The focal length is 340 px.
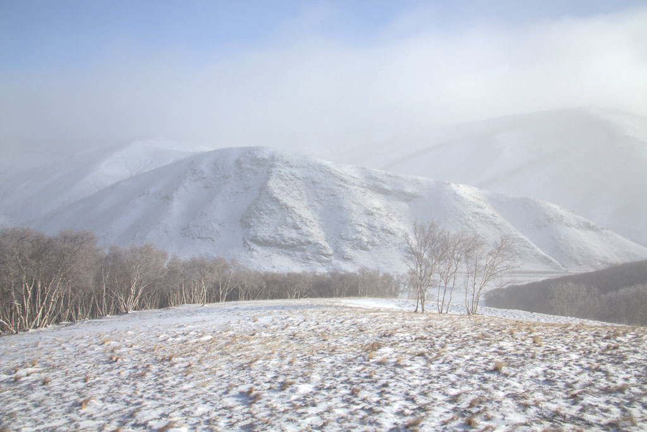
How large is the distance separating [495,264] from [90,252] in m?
34.1

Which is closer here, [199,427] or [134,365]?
[199,427]

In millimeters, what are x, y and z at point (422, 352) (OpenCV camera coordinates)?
(2719, 3753, 9484)

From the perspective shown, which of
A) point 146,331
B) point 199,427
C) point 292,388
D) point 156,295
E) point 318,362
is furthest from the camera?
point 156,295

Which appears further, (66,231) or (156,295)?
(156,295)

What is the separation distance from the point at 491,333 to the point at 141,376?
10.7m

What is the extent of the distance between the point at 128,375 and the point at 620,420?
35.1 ft

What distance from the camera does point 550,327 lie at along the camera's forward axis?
12.5 meters

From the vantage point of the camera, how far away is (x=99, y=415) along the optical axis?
6.75 meters

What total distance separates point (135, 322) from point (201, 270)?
2657 cm

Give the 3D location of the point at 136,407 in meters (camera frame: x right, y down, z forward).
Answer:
(-3.83, 3.91, 7.07)

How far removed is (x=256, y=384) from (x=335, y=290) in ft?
230

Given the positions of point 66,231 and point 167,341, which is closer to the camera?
point 167,341

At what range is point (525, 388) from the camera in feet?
23.0

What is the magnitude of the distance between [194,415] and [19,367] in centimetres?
815

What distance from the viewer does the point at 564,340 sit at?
10109 mm

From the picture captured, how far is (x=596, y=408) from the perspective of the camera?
6031 mm

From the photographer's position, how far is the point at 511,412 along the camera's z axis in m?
6.04

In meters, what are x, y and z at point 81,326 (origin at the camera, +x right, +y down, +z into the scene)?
(-14.94, 6.84, 21.33)

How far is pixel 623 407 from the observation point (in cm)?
606

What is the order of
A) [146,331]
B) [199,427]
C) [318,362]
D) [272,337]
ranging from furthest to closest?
[146,331] > [272,337] > [318,362] > [199,427]

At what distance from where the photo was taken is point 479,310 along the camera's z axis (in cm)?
3250

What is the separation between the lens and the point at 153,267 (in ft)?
129
